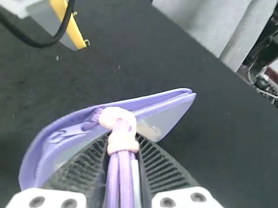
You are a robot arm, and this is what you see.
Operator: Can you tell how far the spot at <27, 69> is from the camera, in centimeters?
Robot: 34.1 cm
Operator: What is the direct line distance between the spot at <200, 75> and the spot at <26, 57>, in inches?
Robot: 13.6 in
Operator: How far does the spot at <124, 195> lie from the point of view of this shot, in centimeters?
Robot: 8.9 cm
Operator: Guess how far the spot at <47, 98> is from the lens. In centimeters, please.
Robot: 32.7 cm
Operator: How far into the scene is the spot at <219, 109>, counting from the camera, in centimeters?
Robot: 39.8 cm
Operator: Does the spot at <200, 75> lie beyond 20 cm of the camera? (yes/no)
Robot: yes
